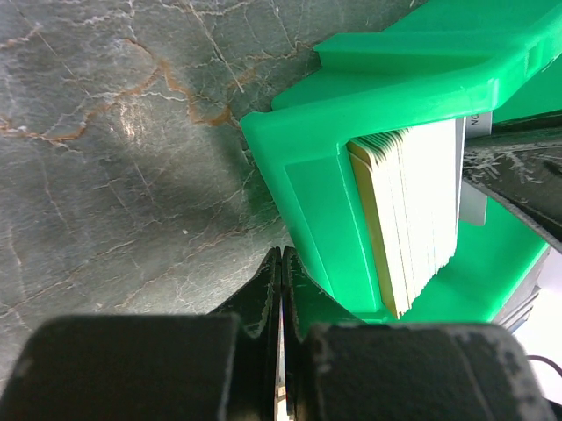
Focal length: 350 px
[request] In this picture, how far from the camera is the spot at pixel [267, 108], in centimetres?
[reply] 13.5 cm
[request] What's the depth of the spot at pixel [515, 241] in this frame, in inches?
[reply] 6.2 in
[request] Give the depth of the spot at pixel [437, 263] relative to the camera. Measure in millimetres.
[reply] 151 mm
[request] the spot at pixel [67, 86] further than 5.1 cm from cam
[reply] Yes
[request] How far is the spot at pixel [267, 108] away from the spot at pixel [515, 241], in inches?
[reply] 5.1 in
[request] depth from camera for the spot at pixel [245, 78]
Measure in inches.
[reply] 4.9 in
